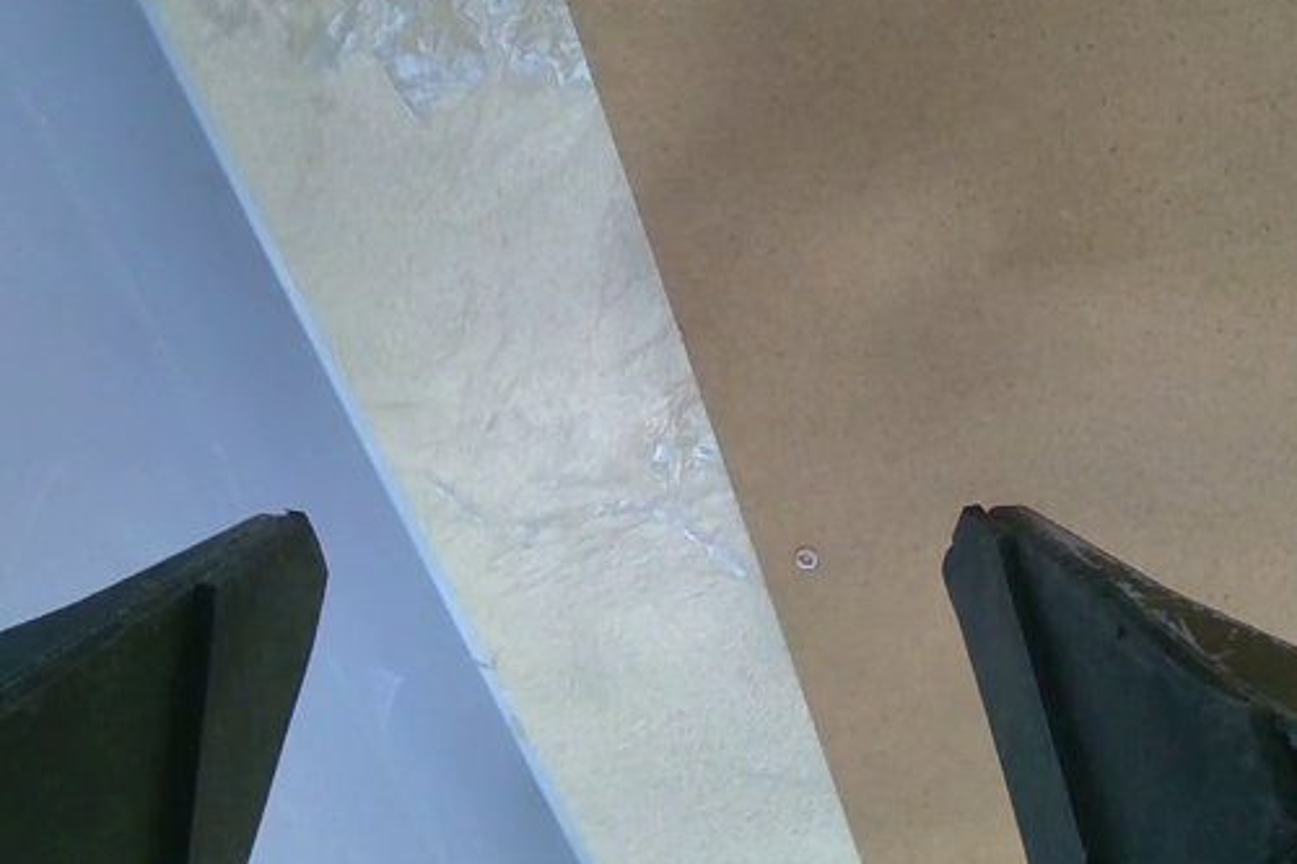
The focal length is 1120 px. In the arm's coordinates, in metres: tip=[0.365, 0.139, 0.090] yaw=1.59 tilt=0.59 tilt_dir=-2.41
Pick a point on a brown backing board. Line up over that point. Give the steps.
Brown backing board: pixel (1184, 50)
Where the gripper would land: (814, 342)
Gap right in the image: about 0.056 m
Gap up in the image: about 0.057 m
Image right, in the arm's axes = (cos(yaw), sin(yaw)) = (cos(1.59), sin(1.59)) = (-0.019, 1.000)
Image up, in the arm's axes = (-sin(yaw), cos(yaw)) = (-1.000, -0.019)
Move = gap right * image right + gap up * image up = 0.056 * (-0.019, 1.000) + 0.057 * (-1.000, -0.019) = (-0.058, 0.055) m
Goal = tip + move = (0.365, 0.139) + (-0.058, 0.055) = (0.307, 0.194) m
Distance to move = sqrt((-0.058)^2 + 0.055^2) = 0.080 m
Lined up already (within 0.02 m)? 0.080 >= 0.02, so no
